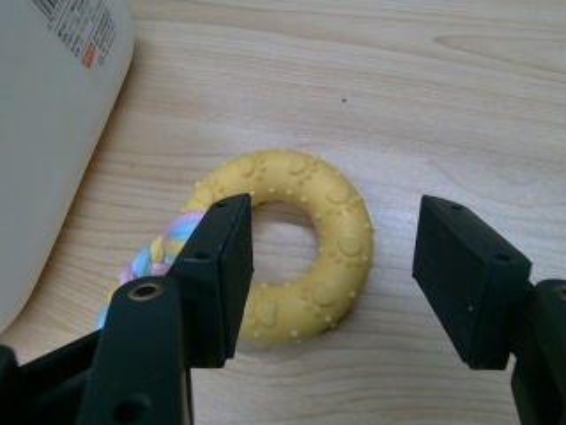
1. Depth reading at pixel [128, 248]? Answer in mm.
157 mm.
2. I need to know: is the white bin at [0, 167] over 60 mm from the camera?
Yes.
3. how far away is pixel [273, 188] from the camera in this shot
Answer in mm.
138 mm.
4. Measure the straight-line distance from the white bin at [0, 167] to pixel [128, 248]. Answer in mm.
52 mm.
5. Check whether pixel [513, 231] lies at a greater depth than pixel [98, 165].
No.
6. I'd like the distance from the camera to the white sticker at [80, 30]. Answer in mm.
139 mm.
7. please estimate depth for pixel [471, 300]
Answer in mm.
76 mm.
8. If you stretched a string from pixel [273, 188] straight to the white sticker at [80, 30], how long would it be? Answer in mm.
88 mm.
